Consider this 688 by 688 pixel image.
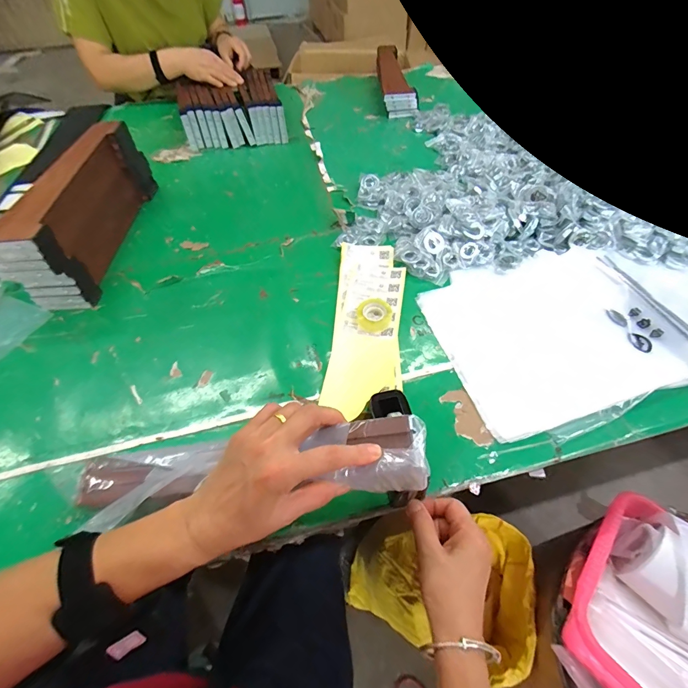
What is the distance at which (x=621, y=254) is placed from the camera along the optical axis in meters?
0.60

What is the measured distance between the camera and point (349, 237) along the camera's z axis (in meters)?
0.66

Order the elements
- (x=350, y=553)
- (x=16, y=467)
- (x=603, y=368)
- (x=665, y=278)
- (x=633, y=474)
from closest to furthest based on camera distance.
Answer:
1. (x=16, y=467)
2. (x=603, y=368)
3. (x=665, y=278)
4. (x=350, y=553)
5. (x=633, y=474)

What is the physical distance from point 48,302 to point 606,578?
2.956 ft

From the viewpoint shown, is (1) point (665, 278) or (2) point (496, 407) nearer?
(2) point (496, 407)

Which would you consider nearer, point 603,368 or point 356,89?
point 603,368

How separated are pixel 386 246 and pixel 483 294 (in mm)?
182

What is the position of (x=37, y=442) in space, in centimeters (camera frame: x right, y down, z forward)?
(-38.2, 12.3, 46.5)

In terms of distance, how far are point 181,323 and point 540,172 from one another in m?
0.68

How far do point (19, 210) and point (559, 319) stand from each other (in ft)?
2.58

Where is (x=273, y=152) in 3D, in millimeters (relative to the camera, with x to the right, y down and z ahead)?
(-160, -435, 850)

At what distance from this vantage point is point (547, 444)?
0.45 m

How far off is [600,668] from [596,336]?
0.40 m

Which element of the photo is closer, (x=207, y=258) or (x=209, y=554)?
(x=209, y=554)

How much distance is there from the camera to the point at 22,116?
0.93m

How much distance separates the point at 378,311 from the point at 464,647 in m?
0.40

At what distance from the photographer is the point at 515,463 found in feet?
1.45

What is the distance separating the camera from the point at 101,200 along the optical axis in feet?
2.09

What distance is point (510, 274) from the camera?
0.60m

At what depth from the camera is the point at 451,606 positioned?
0.31 metres

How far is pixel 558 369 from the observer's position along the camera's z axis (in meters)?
0.51

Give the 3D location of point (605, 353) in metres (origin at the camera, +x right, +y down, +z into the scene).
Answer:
(0.360, 0.013, 0.513)

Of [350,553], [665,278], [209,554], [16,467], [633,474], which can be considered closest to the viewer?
[209,554]
